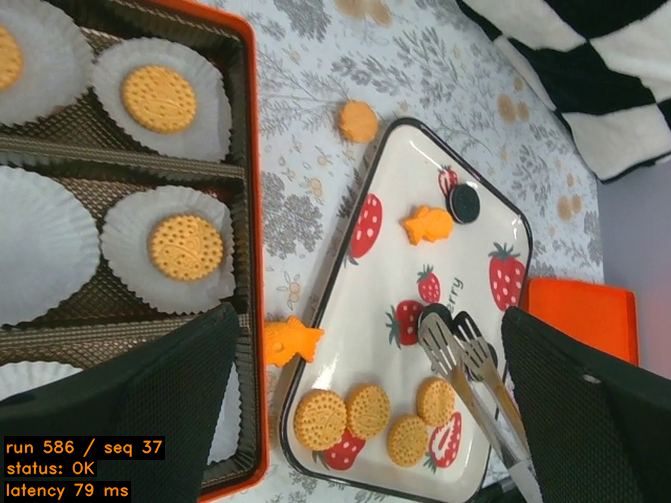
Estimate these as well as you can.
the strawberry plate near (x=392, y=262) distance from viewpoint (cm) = 44.9
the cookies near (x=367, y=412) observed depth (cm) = 40.1
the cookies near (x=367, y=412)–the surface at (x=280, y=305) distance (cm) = 12.6
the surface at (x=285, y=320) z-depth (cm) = 38.2
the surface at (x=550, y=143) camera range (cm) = 64.9
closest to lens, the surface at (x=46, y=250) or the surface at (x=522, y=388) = surface at (x=522, y=388)
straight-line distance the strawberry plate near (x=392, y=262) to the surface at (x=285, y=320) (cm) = 12.8
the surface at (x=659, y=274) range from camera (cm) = 69.5
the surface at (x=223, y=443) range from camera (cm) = 32.6
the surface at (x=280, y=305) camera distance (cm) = 38.1
